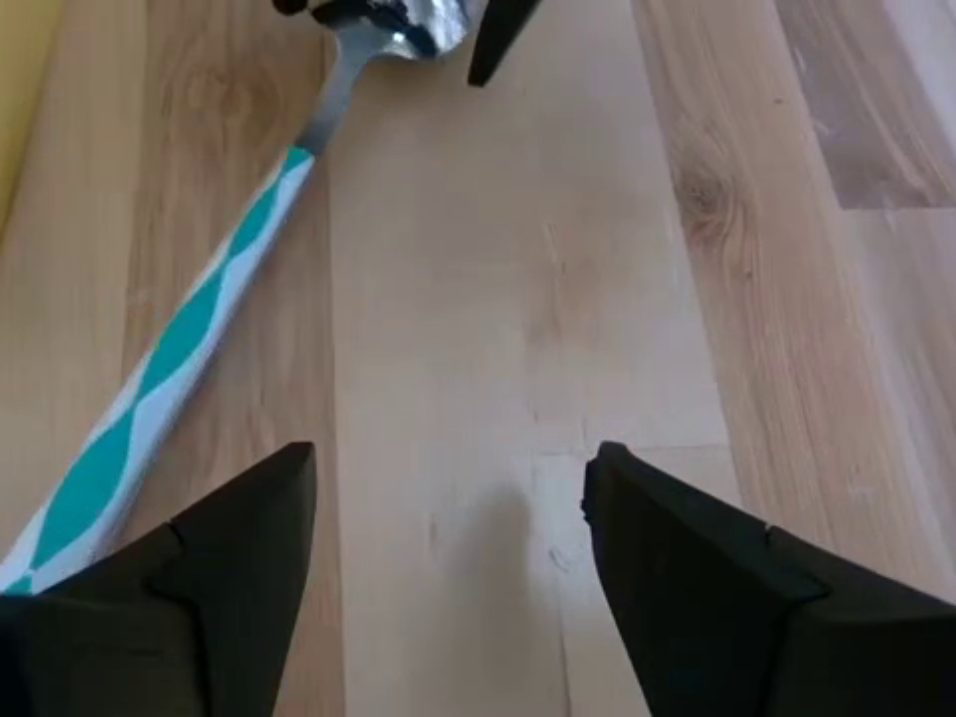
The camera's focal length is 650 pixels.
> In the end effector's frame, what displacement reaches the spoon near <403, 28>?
Left 0.007 m; up 0.078 m; forward 0.085 m.
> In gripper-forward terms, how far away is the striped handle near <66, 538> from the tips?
0.005 m.
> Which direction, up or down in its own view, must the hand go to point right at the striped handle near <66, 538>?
Down.
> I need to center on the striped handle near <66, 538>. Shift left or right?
Left.
